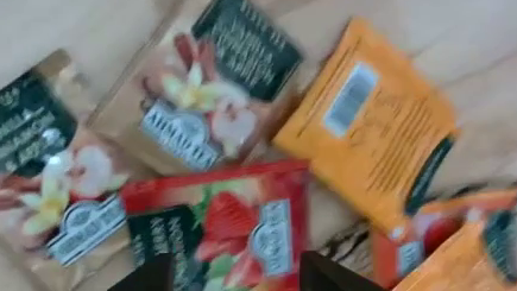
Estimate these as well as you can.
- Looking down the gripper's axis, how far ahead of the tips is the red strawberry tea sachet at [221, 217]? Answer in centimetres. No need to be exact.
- 5 centimetres.
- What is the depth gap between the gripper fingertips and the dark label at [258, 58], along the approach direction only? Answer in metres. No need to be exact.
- 0.07 metres.
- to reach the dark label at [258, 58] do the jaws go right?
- Yes.
